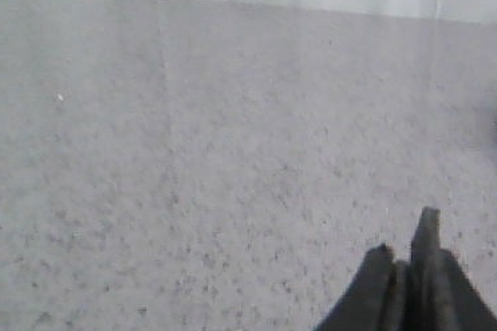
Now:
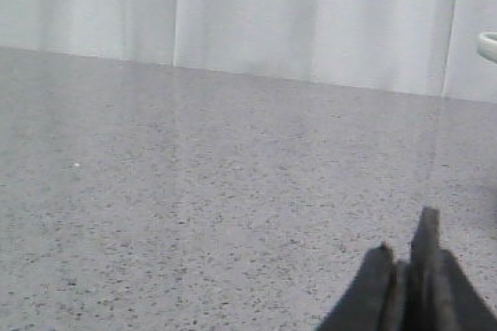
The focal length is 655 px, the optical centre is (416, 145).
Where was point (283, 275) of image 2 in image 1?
[277, 201]
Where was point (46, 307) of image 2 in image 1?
[35, 240]
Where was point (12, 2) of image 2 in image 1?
out of view
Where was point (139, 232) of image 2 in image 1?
[128, 163]
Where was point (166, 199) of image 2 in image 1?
[154, 129]
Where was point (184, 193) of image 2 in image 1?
[172, 123]
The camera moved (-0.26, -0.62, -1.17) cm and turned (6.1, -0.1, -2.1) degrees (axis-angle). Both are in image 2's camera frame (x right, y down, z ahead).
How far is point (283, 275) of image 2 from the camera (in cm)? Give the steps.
In image 1: (277, 201)
Lens distortion: small
Corrected for the turn = (277, 201) rotated by (-6.1, 0.1, 2.1) degrees = (273, 267)
Shift in x = 273 − 283 = -10 px
Pixels from centre = 273 − 416 = -143 px
Depth = (focal length × move right − pixels from centre × move ahead) ÷ shift = (655 × (-0.26) − (-143) × (-1.17)) ÷ (-10) = (-170.3 − 167.31) ÷ (-10) = -337.61 ÷ (-10) = 33.8 cm
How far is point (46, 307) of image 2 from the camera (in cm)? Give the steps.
In image 1: (35, 240)
Lens distortion: small
Corrected for the turn = (35, 240) rotated by (-6.1, 0.1, 2.1) degrees = (24, 298)
Shift in x = 24 − 46 = -22 px
Pixels from centre = 24 − 416 = -392 px
Depth = (focal length × move right − pixels from centre × move ahead) ÷ shift = (655 × (-0.26) − (-392) × (-1.17)) ÷ (-22) = (-170.3 − 458.64) ÷ (-22) = -628.94 ÷ (-22) = 28.6 cm
